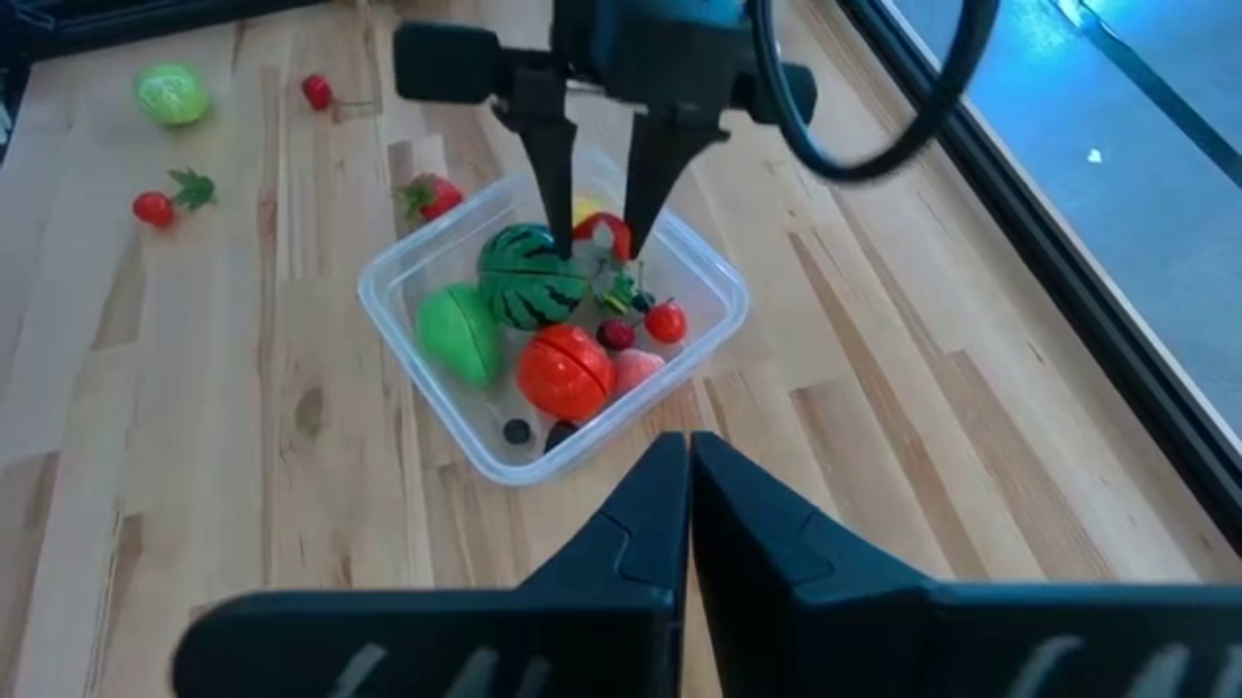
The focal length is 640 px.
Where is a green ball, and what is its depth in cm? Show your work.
Position in the image: (175, 99)
Edges: (167, 63), (177, 124)
Size in the image = sqrt((177 - 167)**2 + (124 - 63)**2) = 62 px
Physical size ~ 4.7 cm
Depth = focal length * physical size / size in the image = 640 * 4.7 / 62 = 48.5 cm
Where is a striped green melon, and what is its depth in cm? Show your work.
Position in the image: (532, 284)
Edges: (493, 237), (558, 321)
Size in the image = sqrt((558 - 493)**2 + (321 - 237)**2) = 106 px
Physical size ~ 6.4 cm
Depth = focal length * physical size / size in the image = 640 * 6.4 / 106 = 38.6 cm
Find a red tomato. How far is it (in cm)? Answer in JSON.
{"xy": [152, 204], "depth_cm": 45.2}
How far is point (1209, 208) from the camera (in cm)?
140.4
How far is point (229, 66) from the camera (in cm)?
54.8
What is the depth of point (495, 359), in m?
0.379
